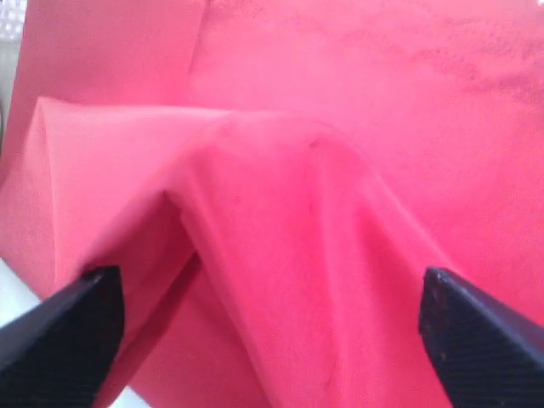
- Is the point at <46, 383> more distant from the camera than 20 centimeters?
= No.
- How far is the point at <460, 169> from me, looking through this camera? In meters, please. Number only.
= 0.199
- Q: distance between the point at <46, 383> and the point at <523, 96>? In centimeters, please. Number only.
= 20.3
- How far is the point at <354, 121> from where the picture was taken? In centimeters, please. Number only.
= 21.8
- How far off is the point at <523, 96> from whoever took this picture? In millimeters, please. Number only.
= 187
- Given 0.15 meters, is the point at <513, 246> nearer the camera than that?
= No.
